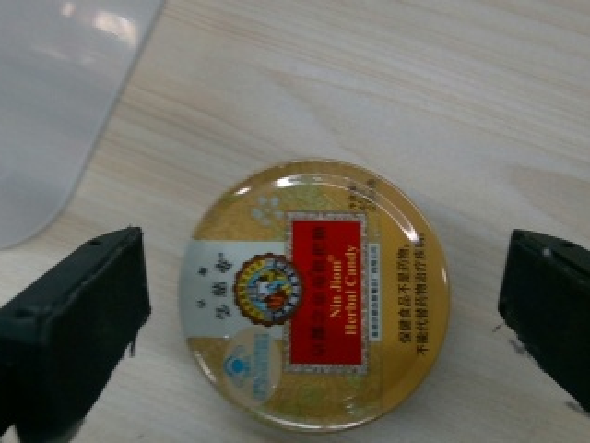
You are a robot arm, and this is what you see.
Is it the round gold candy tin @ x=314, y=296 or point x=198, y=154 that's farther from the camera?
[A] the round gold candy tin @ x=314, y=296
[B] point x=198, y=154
B
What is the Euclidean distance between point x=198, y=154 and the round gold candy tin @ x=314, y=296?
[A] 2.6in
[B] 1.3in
A
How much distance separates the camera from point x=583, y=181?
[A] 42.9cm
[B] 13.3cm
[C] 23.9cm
B
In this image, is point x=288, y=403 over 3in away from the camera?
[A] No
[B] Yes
B
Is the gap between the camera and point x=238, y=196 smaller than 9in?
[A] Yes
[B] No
A
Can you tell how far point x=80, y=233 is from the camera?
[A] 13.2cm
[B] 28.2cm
A
